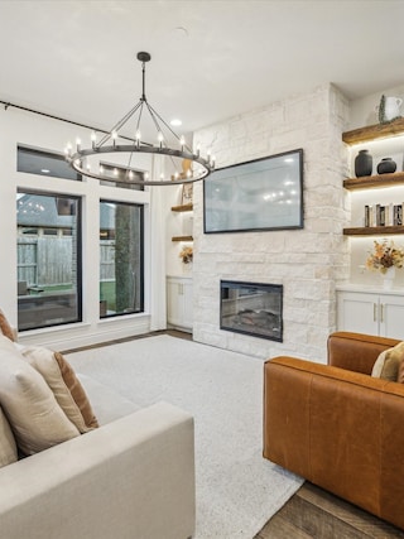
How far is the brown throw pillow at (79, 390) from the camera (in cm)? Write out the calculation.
Edge pixels: (58, 352), (95, 428)
Physical size ≈ 34.3 cm
Size in the image = √((95 - 58)² + (428 - 352)²) = 85 px
Focal length ≈ 350 px
Depth = focal length · physical size / size in the image = 350 · 34.3 / 85 = 141.2 cm
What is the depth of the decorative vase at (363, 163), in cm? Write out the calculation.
Edge pixels: (363, 149), (363, 177)
Physical size ≈ 30.6 cm
Size in the image = 177 - 149 = 28 px
Depth = focal length · physical size / size in the image = 350 · 30.6 / 28 = 382.5 cm
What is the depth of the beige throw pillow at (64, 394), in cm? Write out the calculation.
Edge pixels: (35, 346), (94, 429)
Physical size ≈ 38.6 cm
Size in the image = √((94 - 35)² + (429 - 346)²) = 102 px
Depth = focal length · physical size / size in the image = 350 · 38.6 / 102 = 132.5 cm
